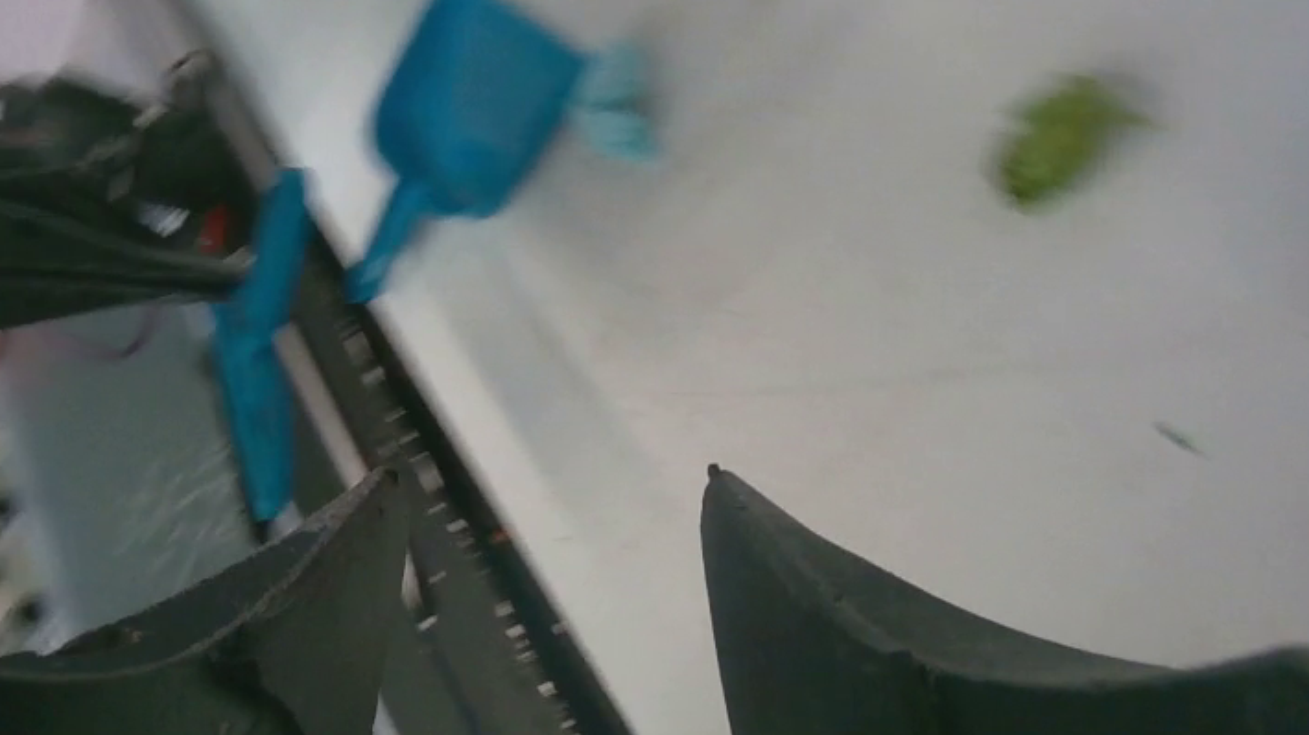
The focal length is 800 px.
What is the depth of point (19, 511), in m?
0.816
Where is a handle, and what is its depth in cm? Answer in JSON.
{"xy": [406, 212], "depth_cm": 45.3}
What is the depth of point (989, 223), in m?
0.292
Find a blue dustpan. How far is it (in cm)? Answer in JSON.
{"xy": [471, 107], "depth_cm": 44.9}
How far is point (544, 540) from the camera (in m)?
0.411
